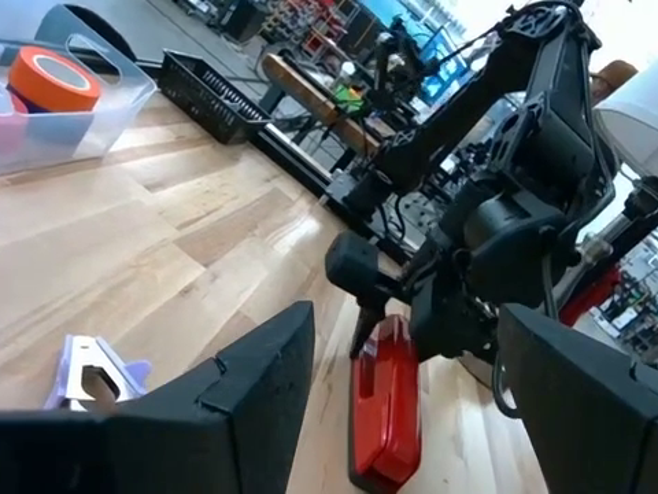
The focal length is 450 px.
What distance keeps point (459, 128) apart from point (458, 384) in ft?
1.17

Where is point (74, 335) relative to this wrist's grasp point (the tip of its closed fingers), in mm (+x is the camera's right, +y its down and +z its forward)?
(-172, 33, 171)

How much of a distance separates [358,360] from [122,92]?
0.34 m

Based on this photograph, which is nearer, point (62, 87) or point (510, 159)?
point (510, 159)

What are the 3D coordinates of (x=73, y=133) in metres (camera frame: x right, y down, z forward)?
(-0.202, -0.090, 0.369)

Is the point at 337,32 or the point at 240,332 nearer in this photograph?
the point at 240,332

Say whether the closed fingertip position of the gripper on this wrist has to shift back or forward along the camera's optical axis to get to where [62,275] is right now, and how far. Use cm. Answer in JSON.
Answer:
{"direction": "forward", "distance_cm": 19.9}

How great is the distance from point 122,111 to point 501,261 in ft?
1.12

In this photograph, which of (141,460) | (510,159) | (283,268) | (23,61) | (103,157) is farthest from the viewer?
(283,268)

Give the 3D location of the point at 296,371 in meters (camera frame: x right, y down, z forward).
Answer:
(-0.006, 0.025, 0.089)

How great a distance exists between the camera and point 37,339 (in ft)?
0.86

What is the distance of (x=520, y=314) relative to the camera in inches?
3.60

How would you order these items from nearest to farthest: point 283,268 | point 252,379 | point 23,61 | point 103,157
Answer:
point 252,379, point 23,61, point 103,157, point 283,268

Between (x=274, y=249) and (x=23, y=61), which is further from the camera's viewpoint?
(x=274, y=249)

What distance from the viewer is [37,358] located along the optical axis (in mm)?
254

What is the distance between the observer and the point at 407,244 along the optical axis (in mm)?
792

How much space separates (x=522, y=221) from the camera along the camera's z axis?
0.963 ft

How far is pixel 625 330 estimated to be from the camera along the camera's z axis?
3.93m

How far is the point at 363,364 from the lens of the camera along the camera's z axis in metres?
0.41

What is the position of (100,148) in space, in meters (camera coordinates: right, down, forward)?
(-0.208, -0.090, 0.425)

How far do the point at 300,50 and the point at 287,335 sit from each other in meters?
4.71

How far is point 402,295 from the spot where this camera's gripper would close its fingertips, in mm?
300

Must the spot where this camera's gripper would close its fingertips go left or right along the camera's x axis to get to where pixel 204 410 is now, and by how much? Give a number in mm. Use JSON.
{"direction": "left", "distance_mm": 36}

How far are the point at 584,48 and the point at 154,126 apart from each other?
499 millimetres

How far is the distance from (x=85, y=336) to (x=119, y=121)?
224 mm

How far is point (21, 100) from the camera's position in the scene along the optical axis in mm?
381

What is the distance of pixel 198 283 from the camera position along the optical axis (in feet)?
1.28
